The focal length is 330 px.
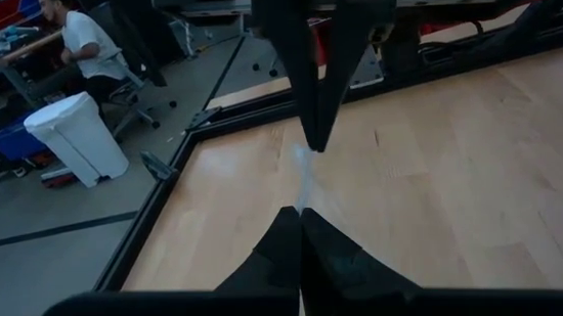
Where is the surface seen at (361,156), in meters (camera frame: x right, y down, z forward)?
(0.097, -0.001, 0.408)

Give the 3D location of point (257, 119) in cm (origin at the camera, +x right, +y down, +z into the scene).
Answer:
(-4.1, -6.5, 56.0)

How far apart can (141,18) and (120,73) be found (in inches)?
58.39

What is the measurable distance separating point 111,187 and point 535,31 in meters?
2.506

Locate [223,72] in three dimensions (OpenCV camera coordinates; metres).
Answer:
(-0.623, -0.919, 3.547)

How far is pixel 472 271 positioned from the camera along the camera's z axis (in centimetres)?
25.2

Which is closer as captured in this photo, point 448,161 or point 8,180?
point 448,161

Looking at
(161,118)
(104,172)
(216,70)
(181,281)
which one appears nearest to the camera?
(181,281)

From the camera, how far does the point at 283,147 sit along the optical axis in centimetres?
48.4

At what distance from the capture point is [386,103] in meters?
0.486

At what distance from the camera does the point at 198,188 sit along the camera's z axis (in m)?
0.475

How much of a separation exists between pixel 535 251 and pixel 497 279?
3.9cm

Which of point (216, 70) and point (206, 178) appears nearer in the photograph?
point (206, 178)

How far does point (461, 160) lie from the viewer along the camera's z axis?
1.142 feet

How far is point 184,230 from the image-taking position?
0.409 meters

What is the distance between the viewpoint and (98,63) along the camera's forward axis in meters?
2.646

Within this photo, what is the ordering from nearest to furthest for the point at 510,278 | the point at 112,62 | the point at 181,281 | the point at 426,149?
the point at 510,278
the point at 181,281
the point at 426,149
the point at 112,62

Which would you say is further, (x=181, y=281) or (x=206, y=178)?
(x=206, y=178)

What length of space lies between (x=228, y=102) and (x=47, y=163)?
2.915 m

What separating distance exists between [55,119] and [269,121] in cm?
215.8

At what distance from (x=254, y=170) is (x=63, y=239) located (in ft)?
6.856

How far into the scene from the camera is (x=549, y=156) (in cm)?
31.4

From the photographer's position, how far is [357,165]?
398 mm
